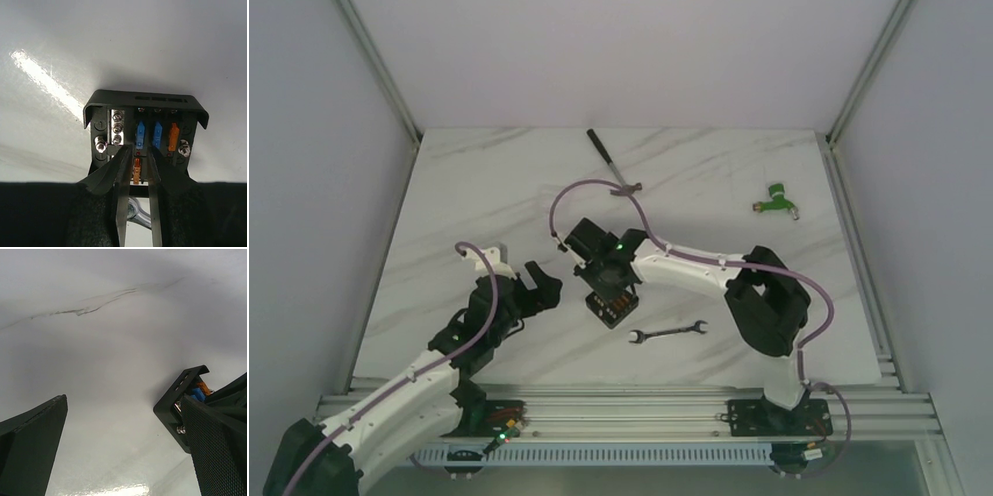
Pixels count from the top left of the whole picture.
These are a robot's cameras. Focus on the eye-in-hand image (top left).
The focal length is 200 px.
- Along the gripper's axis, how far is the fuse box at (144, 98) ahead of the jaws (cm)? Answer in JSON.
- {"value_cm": 3.2}
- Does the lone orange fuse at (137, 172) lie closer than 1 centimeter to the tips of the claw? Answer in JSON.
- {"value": false}
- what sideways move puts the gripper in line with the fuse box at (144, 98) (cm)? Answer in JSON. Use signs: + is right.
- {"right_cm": 0.7}
